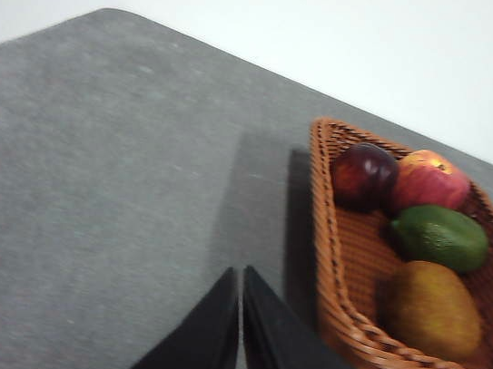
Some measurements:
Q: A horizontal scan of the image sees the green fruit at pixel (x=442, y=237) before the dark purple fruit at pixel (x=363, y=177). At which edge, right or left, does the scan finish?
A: left
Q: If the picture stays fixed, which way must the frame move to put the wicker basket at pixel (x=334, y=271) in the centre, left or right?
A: right
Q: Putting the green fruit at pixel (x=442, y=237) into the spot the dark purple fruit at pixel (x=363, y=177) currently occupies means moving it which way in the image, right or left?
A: left
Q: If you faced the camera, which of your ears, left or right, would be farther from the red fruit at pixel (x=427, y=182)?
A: right
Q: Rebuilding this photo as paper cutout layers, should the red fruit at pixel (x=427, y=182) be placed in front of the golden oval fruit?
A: no
